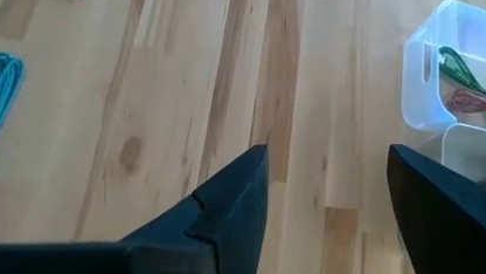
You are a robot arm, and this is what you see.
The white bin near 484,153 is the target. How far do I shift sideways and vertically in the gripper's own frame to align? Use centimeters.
You'd move 20.9 centimeters right and 16.6 centimeters down.

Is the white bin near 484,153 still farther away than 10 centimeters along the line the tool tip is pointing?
Yes.

